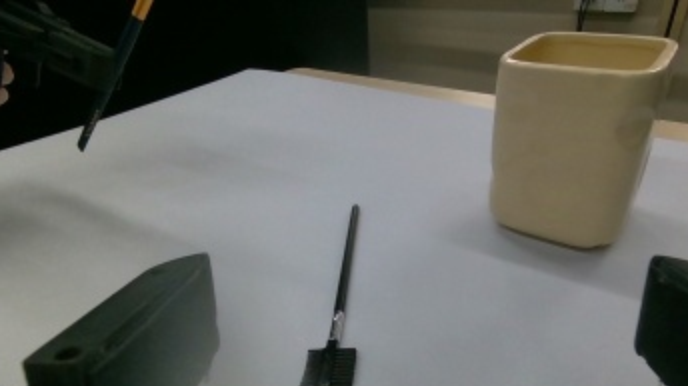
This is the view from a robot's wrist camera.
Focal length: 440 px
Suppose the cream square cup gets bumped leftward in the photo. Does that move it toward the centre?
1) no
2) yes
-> 2)
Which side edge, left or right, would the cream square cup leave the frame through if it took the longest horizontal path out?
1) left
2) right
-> 1)
